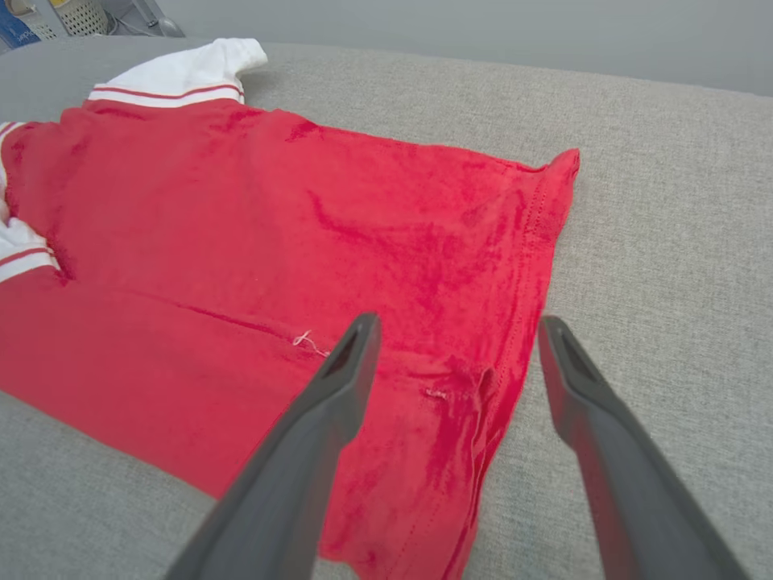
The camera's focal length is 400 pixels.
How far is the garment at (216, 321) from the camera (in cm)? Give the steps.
Real size: about 23.7 cm
Opposite edges: (166, 470), (288, 113)
Apparent size = sqrt((288 - 166)^2 + (470 - 113)^2) = 377 px
Depth = focal length * real size / apparent size = 400 * 23.7 / 377 = 25.1 cm
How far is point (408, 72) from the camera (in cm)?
33.9
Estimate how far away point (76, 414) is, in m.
0.209
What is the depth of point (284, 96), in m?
0.328
